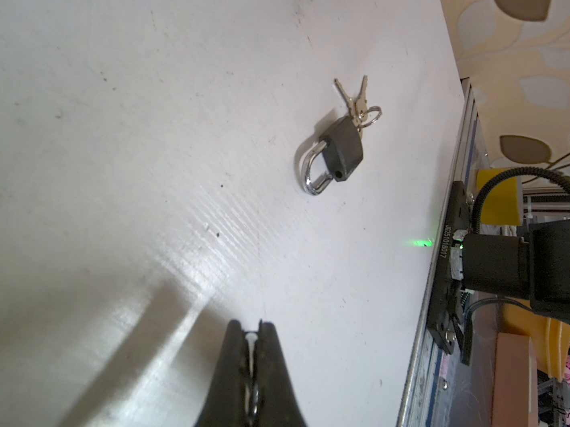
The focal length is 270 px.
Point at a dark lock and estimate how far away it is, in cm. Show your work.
Position in the image: (343, 153)
Edge pixels: (332, 124), (351, 172)
Size in the image = √((351 - 332)² + (172 - 124)²) = 52 px
Actual size ≈ 3.2 cm
Depth = focal length · actual size / size in the image = 270 · 3.2 / 52 = 16.6 cm
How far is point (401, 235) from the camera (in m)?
0.252
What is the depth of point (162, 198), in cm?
10.3
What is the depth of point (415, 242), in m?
0.274
